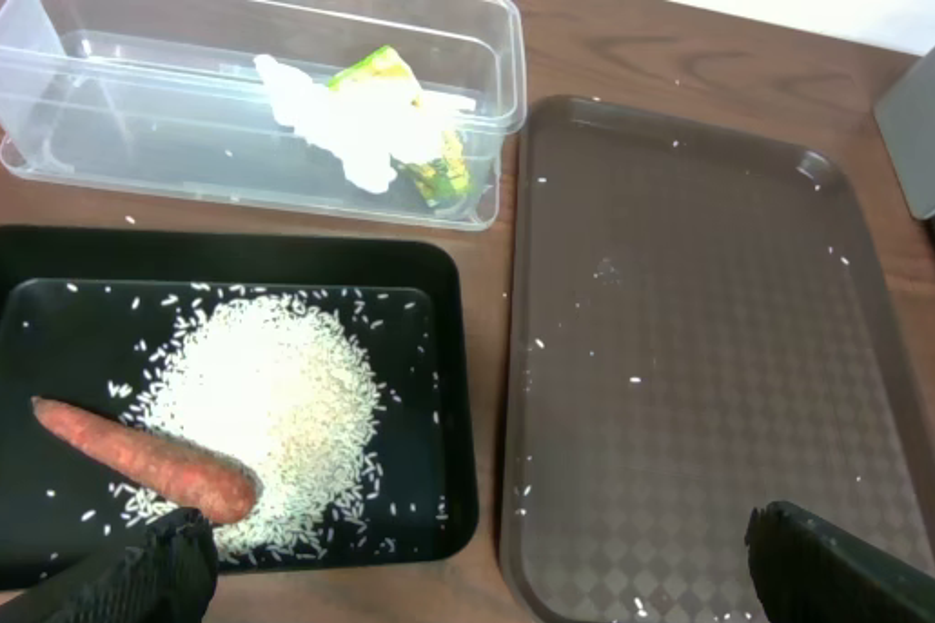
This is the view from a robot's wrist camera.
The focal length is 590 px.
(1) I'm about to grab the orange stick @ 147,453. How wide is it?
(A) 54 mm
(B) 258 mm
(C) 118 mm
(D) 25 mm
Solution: D
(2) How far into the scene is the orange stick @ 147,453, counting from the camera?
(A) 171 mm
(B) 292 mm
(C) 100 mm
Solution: B
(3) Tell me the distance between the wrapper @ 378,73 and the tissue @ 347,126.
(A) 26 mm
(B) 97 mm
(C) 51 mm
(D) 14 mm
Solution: B
